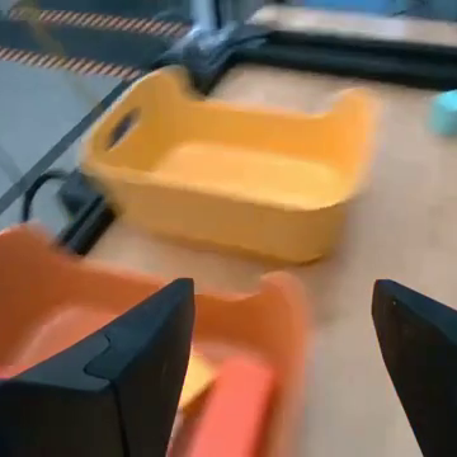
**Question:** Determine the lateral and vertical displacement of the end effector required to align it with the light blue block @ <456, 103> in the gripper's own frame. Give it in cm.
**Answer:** 18.8 right / 3.8 up

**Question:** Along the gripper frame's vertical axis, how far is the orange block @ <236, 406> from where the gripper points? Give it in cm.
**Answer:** 10.8 down

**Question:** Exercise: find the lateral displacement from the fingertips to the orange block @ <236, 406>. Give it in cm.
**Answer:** 1.6 left

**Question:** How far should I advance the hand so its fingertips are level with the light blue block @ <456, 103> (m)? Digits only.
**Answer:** 0.313

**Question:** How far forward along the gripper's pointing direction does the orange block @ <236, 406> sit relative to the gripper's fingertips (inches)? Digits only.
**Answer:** 3.1

